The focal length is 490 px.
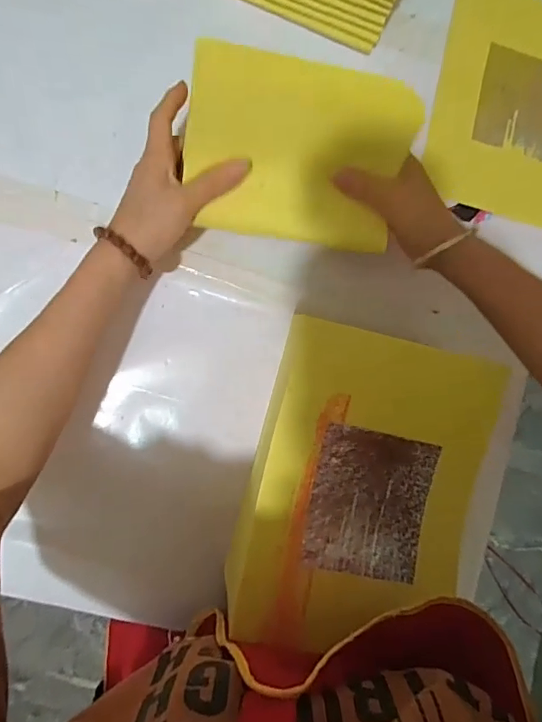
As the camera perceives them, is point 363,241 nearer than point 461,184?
Yes

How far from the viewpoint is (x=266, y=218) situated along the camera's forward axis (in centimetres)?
37.6

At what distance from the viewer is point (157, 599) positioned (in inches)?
17.67

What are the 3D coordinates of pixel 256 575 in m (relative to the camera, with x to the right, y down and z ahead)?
(-0.009, 0.148, 0.352)

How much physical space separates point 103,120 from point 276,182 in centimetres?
19.2

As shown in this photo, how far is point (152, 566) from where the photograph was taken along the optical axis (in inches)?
17.90

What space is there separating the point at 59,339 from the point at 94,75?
0.889 feet

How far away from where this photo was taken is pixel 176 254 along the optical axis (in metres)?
0.44

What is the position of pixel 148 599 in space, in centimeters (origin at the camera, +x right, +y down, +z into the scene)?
(-10.7, 20.7, 44.7)

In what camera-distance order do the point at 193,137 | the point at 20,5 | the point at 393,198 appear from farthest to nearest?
the point at 20,5, the point at 393,198, the point at 193,137

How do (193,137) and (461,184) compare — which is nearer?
(193,137)

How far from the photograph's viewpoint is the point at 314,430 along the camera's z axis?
0.36 metres

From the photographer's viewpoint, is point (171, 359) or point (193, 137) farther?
point (171, 359)

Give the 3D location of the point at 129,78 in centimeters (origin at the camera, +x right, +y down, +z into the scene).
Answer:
(-13.0, -26.2, 44.4)

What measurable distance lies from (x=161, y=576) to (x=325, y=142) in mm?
391

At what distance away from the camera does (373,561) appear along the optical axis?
14.50 inches

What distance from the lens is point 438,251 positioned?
369 mm

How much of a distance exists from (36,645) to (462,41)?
159.9 centimetres

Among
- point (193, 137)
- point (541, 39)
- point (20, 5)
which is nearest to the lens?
point (193, 137)

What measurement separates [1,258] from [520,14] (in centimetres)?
54.4

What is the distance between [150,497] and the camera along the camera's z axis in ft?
1.52

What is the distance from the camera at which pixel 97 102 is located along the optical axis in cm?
43.9

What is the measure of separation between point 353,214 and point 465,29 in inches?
10.25
